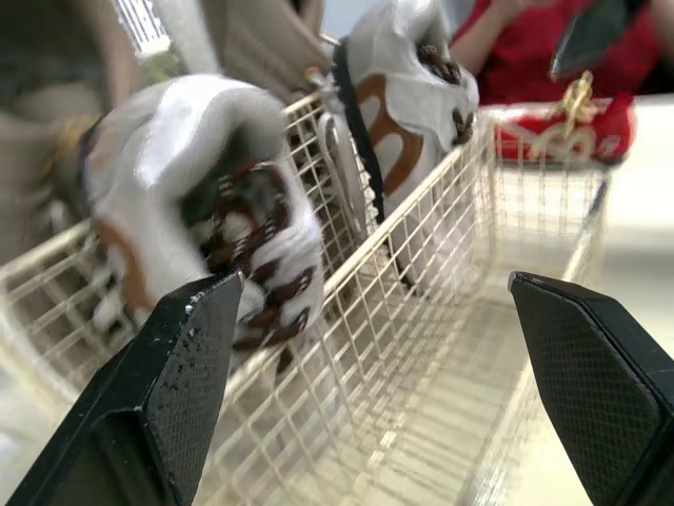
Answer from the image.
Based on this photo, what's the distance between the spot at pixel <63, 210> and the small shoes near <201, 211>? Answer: 6 cm
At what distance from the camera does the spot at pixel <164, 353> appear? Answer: 6 cm
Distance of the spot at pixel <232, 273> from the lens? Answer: 10 cm
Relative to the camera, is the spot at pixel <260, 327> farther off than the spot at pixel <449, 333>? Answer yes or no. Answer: no
